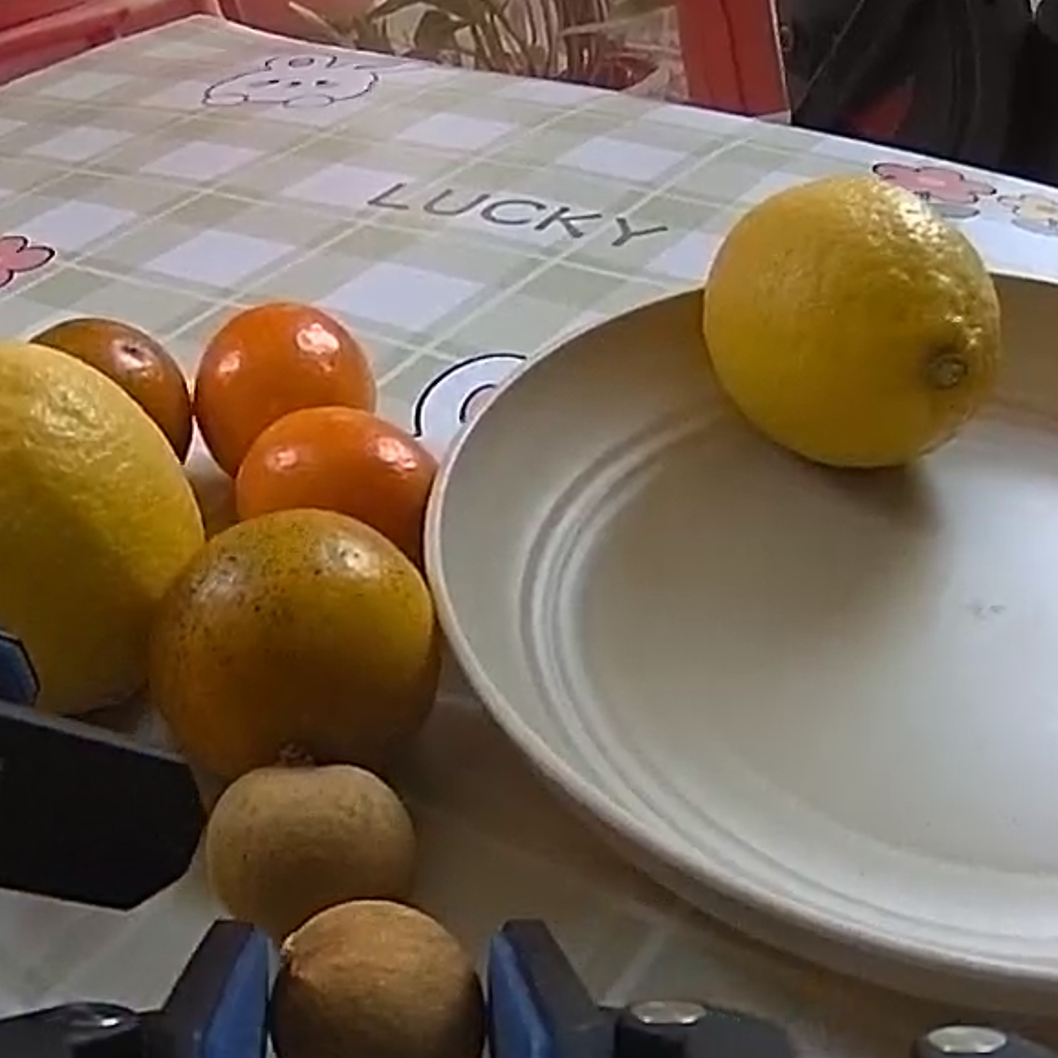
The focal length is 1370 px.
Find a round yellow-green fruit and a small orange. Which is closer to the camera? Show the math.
Round yellow-green fruit: pixel (848, 308), depth ≈ 22.5 cm
Small orange: pixel (279, 357), depth ≈ 26.2 cm
Depths: 22.5 < 26.2
Closer: round yellow-green fruit
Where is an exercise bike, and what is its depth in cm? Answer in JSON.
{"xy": [960, 2], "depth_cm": 98.9}
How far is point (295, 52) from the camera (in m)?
0.568
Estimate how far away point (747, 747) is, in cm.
20.3
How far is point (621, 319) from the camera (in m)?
0.269
